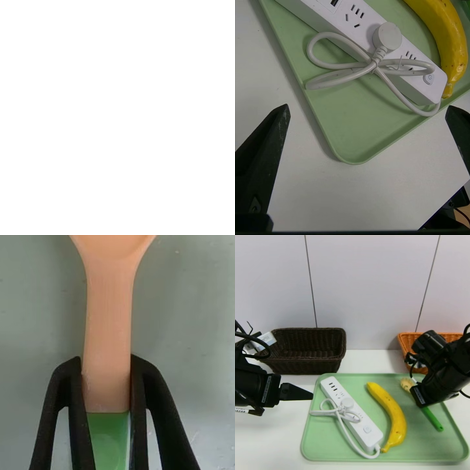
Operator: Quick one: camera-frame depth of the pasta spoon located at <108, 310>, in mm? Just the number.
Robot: 129
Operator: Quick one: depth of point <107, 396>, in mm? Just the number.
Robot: 134
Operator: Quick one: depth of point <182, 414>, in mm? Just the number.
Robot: 135
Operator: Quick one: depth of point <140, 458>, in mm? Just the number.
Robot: 107
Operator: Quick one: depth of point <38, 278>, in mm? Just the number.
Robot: 116
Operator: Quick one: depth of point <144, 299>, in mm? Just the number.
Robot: 122
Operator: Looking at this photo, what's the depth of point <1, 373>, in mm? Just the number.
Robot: 124
